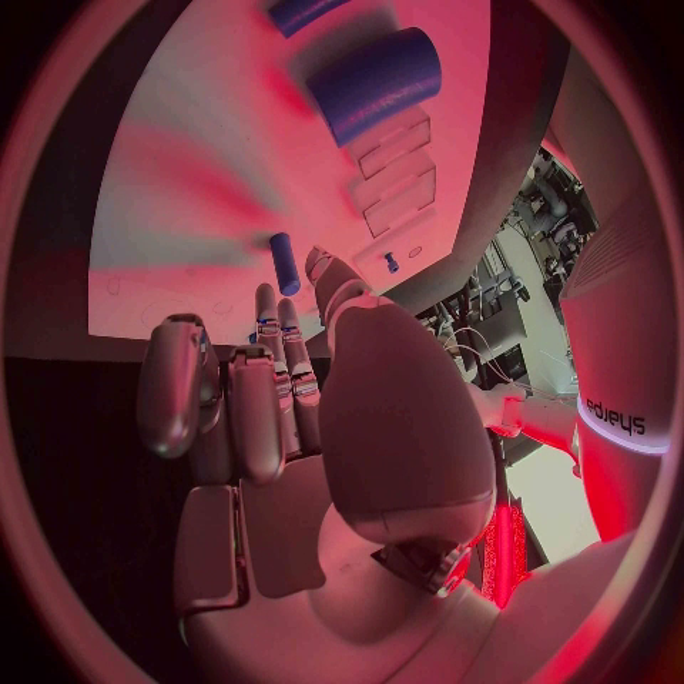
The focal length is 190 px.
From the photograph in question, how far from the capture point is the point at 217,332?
235 millimetres

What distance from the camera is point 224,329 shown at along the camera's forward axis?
0.238 meters

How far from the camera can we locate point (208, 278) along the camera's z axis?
149 millimetres

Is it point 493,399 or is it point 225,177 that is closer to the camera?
point 225,177

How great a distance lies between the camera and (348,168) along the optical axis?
0.388 ft

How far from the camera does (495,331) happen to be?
3.943ft

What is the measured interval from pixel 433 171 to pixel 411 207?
36 mm

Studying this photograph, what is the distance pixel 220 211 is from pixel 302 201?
6.1 centimetres

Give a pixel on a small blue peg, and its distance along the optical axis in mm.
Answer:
[285, 262], 130 mm

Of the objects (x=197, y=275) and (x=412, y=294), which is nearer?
(x=197, y=275)

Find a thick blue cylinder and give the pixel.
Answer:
[376, 84]

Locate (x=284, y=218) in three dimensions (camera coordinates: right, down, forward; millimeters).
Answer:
(-41, -77, 135)

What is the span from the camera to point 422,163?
0.361ft

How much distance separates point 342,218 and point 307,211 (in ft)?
0.121

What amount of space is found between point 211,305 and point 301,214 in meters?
0.129

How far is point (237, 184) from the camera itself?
0.095 m

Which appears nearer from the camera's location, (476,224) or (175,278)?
(175,278)

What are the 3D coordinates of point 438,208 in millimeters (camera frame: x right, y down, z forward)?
(120, -126, 188)

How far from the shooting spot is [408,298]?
1.580 feet
